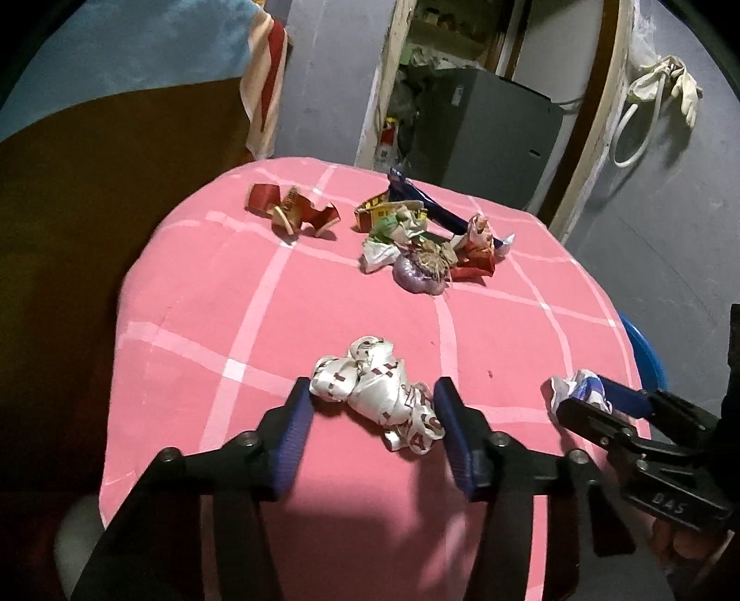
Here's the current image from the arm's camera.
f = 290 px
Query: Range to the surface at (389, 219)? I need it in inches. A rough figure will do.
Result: About 8 in.
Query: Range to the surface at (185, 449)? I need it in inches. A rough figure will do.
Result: About 3 in.
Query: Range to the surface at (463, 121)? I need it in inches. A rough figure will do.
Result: About 34 in.
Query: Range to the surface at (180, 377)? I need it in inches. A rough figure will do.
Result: About 4 in.
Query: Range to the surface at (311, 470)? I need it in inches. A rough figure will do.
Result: About 4 in.
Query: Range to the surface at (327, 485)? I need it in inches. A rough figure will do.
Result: About 4 in.
